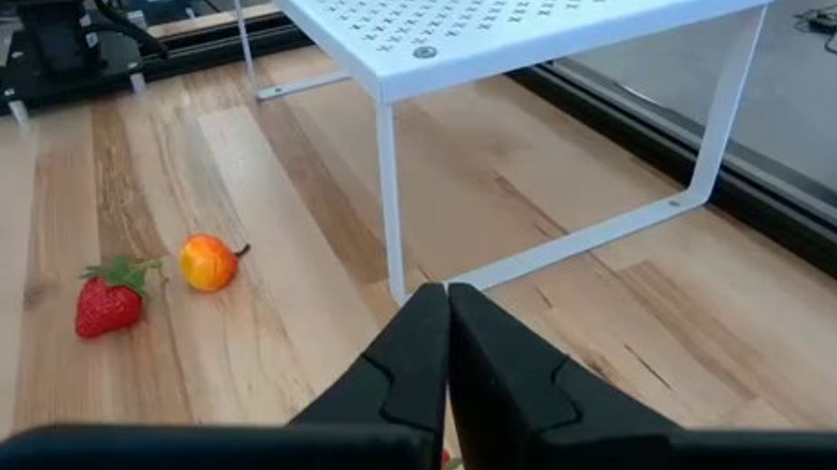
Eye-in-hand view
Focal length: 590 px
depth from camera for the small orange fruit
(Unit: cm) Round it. 33 cm
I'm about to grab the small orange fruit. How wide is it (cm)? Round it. 3 cm
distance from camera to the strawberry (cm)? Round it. 30 cm
